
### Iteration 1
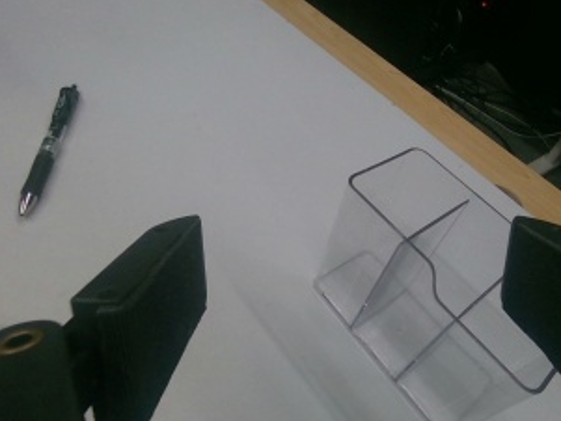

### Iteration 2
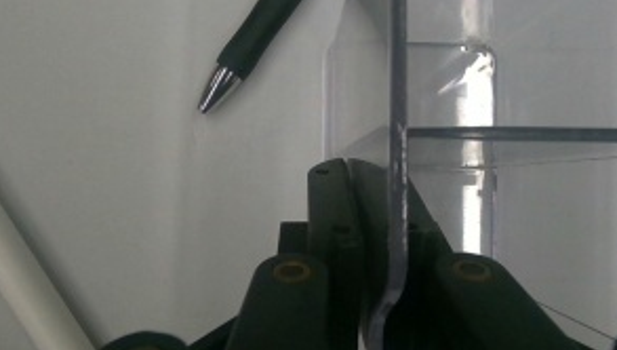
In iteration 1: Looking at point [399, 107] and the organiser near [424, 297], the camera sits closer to the organiser near [424, 297].
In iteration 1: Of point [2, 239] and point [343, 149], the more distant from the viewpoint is point [343, 149].
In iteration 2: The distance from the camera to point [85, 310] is 0.152 m.
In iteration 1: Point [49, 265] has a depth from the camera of 0.263 m.
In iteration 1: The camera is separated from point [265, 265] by 0.285 m.
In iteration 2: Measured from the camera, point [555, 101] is 0.164 m away.
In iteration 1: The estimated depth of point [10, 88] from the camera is 0.369 m.
